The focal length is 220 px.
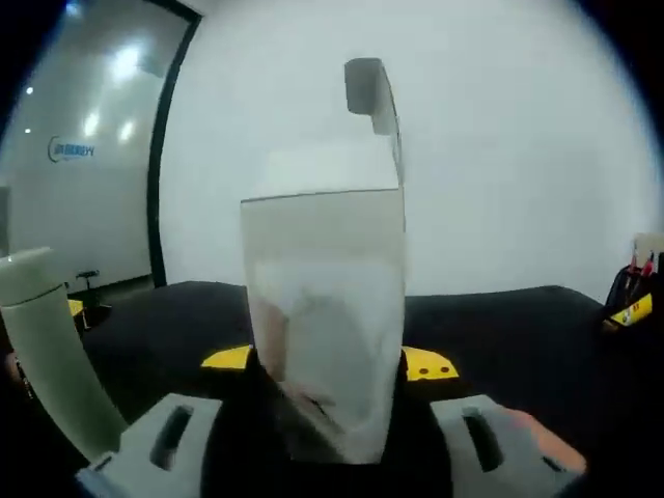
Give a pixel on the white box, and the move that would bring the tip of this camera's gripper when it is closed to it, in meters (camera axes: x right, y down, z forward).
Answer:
(327,311), offset (-0.013, -0.033, -0.053)

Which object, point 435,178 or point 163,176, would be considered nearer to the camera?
point 435,178

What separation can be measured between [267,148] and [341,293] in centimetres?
56.4

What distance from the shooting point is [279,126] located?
0.512m

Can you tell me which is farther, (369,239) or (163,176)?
(163,176)

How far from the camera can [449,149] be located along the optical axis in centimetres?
41.8

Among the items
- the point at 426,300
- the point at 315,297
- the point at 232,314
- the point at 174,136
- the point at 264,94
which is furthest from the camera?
the point at 174,136

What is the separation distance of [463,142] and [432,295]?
0.371 meters

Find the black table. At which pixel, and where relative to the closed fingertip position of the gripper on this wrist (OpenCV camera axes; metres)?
[498,333], offset (0.234, 0.070, 0.106)

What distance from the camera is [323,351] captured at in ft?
0.249

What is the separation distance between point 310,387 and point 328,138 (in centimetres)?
52.0

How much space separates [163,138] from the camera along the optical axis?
0.669m

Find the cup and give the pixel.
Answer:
(47, 348)

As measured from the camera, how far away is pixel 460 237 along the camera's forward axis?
435 millimetres

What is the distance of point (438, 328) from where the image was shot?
0.969ft

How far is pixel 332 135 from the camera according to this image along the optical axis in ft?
1.578

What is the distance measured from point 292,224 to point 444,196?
0.465 meters

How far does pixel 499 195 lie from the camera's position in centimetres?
39.4

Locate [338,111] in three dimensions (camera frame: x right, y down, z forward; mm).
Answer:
(19, -343, 470)

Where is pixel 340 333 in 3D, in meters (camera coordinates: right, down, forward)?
(0.003, 0.031, 0.075)
